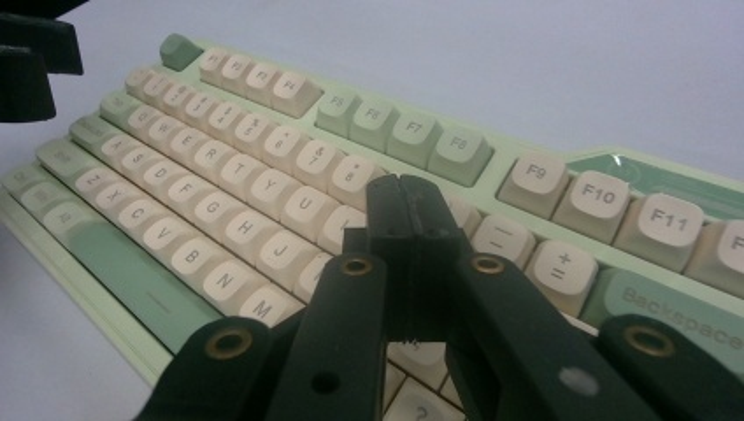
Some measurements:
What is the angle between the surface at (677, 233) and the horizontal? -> 16 degrees
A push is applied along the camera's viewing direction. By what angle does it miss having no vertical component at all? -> 53 degrees
